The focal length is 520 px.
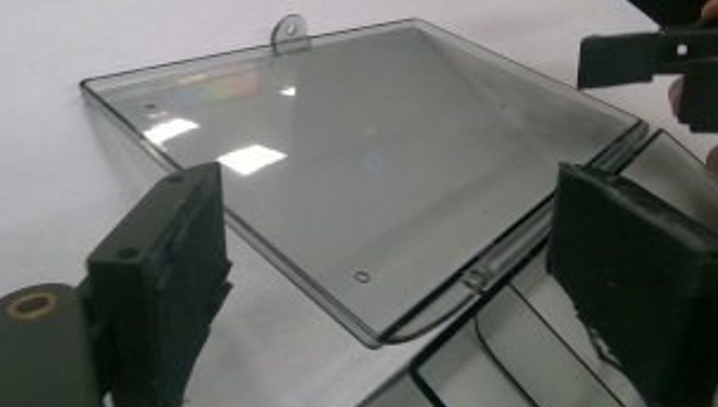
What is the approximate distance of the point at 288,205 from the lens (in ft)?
0.552

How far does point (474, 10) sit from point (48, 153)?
0.902 ft

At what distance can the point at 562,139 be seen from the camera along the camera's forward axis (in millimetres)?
274

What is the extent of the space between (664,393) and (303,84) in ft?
0.551

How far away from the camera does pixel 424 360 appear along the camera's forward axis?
0.154 m

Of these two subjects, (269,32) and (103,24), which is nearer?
(103,24)

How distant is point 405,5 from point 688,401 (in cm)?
26.2

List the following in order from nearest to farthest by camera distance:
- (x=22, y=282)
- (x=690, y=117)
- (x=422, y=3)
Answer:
1. (x=22, y=282)
2. (x=690, y=117)
3. (x=422, y=3)

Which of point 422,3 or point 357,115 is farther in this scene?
point 422,3

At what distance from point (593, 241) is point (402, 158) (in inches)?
4.77

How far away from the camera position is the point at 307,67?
0.219m

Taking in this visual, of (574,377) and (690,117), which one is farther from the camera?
(690,117)

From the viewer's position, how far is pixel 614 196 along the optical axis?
0.088 metres

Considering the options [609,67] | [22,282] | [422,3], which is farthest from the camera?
[422,3]

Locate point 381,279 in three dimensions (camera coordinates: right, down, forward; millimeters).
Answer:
(7, 24, 166)

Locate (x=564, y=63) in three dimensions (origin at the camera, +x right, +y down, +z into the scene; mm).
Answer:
(135, -92, 343)

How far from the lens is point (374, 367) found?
146mm

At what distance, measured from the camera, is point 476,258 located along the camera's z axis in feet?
0.411

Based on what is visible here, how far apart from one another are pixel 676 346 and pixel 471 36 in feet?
0.864

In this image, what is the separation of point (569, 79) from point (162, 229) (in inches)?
12.36

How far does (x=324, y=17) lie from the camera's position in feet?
0.821

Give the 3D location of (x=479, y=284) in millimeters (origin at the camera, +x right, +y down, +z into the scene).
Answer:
(27, 18, 118)

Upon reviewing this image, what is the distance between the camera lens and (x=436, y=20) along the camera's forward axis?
301mm
